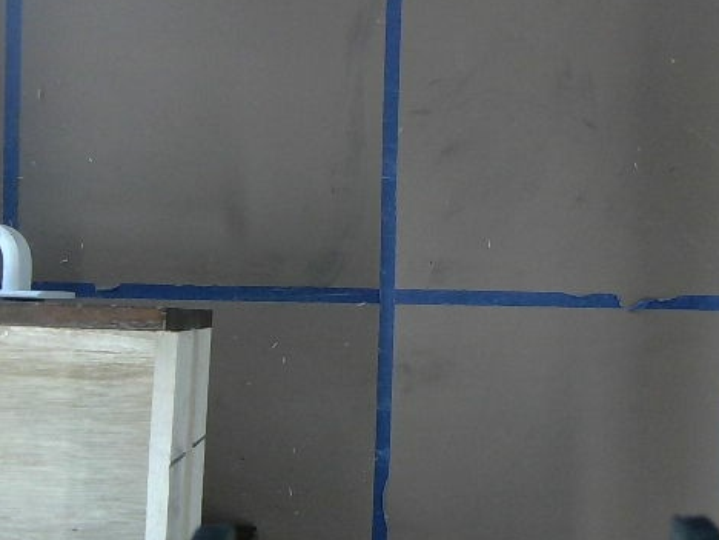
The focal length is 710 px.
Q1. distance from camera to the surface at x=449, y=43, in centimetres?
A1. 45.7 cm.

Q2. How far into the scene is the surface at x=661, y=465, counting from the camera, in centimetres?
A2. 46.4 cm.

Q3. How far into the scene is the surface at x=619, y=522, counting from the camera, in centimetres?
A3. 46.6 cm.

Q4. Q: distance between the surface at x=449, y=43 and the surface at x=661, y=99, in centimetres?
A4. 14.2 cm.

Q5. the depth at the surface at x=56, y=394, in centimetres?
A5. 35.1 cm.

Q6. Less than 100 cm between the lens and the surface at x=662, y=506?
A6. Yes.

